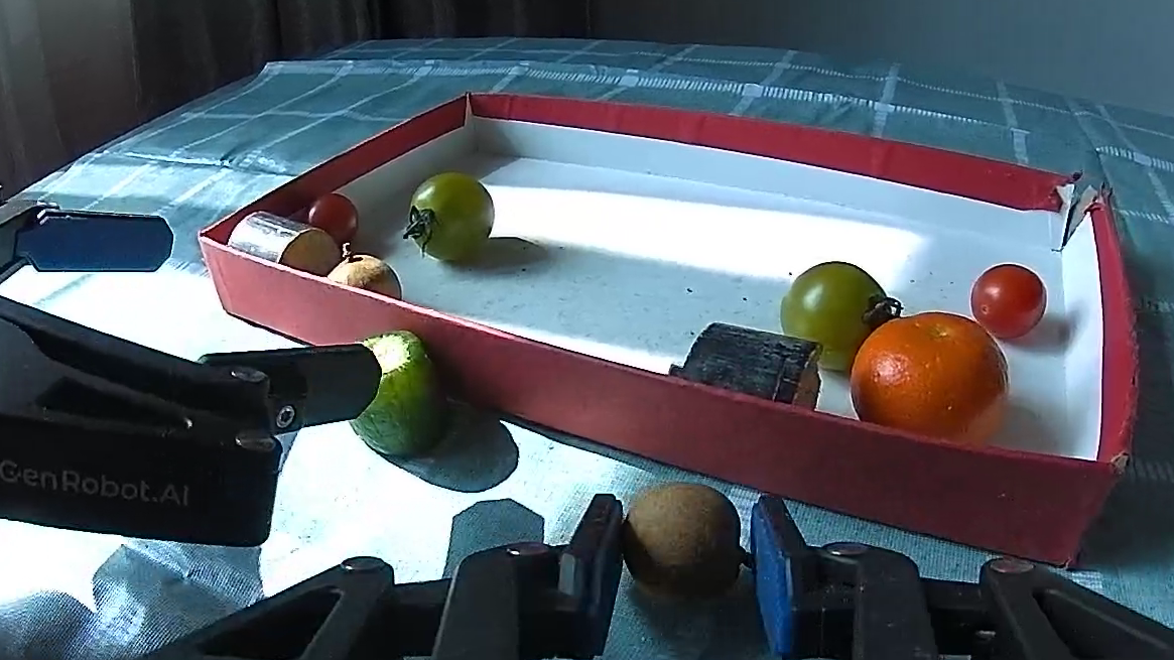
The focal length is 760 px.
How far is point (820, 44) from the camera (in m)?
1.15
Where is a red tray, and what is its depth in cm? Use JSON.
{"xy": [1026, 500], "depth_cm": 15.7}
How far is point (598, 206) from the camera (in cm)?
33.3
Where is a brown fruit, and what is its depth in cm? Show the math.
Position in the image: (679, 541)
Endpoints: (681, 483), (681, 597)
Span in pixels = 597 − 483 = 114 px
Actual span ≈ 2.1 cm
Depth = focal length × actual span ÷ span in pixels = 760 × 2.1 ÷ 114 = 14.0 cm
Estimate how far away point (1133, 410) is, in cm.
16.5
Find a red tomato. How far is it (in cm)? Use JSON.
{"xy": [1009, 295], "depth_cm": 23.9}
